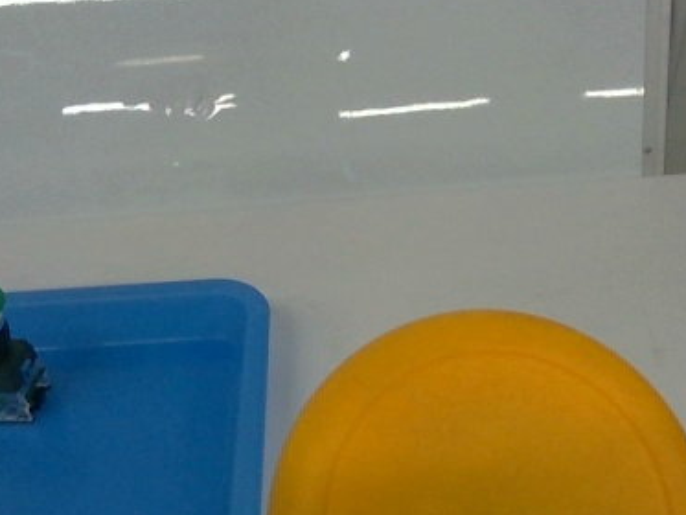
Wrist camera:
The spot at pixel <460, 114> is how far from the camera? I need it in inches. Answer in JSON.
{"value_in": 23.9}
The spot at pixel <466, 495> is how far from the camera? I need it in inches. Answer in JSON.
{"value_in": 2.5}
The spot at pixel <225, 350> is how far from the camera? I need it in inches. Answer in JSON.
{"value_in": 17.7}
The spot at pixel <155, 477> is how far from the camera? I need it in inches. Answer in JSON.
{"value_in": 14.9}
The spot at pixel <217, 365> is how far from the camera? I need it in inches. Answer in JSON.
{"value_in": 17.4}
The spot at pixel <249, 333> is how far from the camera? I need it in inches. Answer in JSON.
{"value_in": 16.5}
